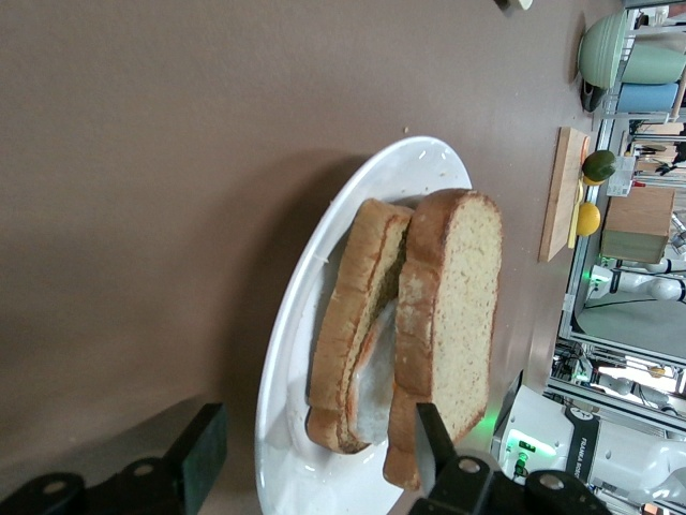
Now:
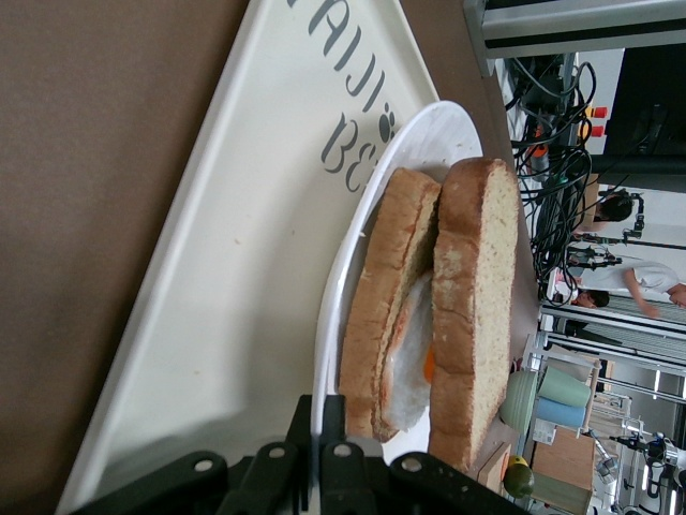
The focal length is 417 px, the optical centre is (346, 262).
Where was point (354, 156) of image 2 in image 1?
out of view
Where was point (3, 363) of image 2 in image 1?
out of view
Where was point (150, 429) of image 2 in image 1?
out of view
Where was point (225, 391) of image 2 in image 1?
out of view
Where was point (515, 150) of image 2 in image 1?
out of view
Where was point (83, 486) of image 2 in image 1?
out of view
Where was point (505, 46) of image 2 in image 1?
out of view
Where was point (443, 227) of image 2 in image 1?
moved
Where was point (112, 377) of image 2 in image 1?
out of view
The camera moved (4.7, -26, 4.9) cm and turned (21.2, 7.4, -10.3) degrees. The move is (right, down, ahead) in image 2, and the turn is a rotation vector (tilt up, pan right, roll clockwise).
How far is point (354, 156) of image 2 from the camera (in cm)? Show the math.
Same point in image 1: out of view, so can't triangulate
Estimated depth ~ 18.4 cm
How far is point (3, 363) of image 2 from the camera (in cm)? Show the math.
Same point in image 1: out of view, so can't triangulate
Estimated depth ~ 8.3 cm
